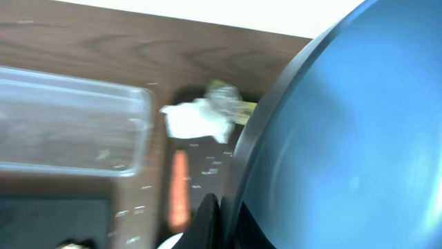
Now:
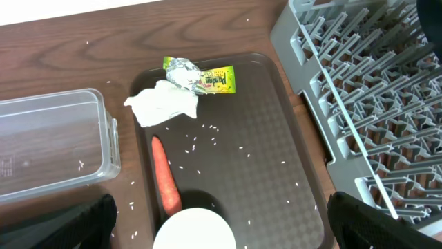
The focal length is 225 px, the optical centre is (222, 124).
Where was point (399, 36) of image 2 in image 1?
hidden
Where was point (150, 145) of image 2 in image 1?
[171, 156]
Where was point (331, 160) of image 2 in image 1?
hidden
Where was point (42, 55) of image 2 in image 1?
[99, 40]
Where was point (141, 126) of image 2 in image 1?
[169, 135]
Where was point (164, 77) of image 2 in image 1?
[204, 96]
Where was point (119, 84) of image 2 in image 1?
[162, 89]
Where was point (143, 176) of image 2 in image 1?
[159, 185]
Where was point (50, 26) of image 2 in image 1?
[115, 17]
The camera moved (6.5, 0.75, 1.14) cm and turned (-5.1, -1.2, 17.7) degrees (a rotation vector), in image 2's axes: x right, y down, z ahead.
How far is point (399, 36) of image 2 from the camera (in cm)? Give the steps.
In image 1: hidden, so can't triangulate
Estimated depth ~ 50.7 cm
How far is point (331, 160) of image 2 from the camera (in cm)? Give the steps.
In image 1: hidden, so can't triangulate
Estimated depth ~ 43.8 cm
